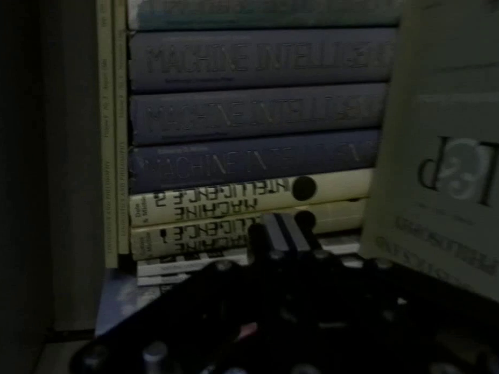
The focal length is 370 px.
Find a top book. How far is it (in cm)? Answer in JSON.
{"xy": [156, 15], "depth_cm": 26.8}
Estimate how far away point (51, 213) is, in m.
0.452
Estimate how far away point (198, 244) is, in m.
0.320
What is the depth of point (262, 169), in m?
0.315
